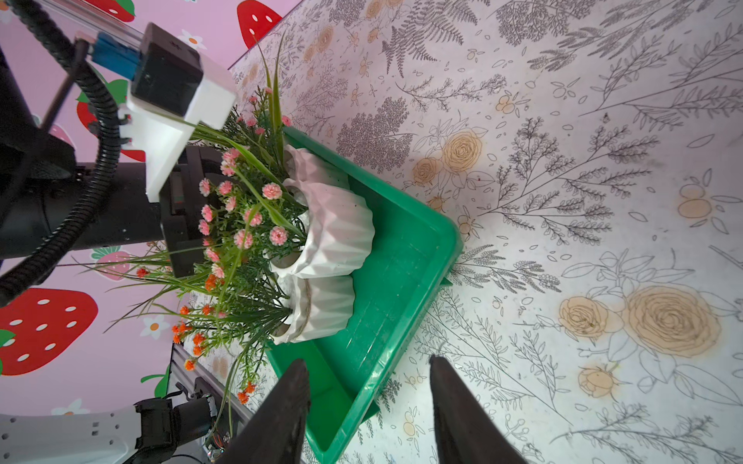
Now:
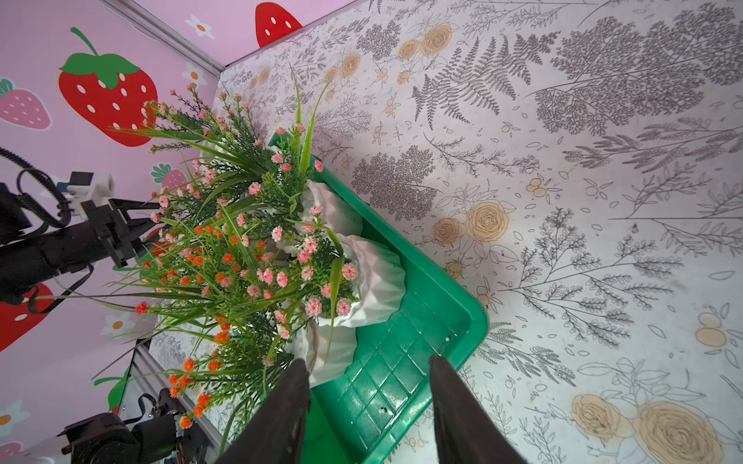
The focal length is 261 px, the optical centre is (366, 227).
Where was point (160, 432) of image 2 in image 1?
[196, 412]
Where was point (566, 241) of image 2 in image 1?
[539, 149]
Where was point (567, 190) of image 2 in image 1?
[535, 99]
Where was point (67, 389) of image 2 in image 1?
[118, 386]
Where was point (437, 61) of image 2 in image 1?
[401, 10]
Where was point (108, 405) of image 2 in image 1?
[154, 395]
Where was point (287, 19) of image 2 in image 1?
[267, 13]
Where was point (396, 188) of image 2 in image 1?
[376, 142]
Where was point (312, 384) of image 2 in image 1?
[311, 335]
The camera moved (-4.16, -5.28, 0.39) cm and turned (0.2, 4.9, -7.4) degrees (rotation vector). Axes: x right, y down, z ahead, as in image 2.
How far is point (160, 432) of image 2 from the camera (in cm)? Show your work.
In image 1: (196, 412)
Lens distortion: small, but non-square pixels can throw off triangulation
Estimated depth: about 43.9 cm
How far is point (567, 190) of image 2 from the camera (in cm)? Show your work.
In image 1: (535, 99)
Lens distortion: small, but non-square pixels can throw off triangulation
Estimated depth: about 23.1 cm
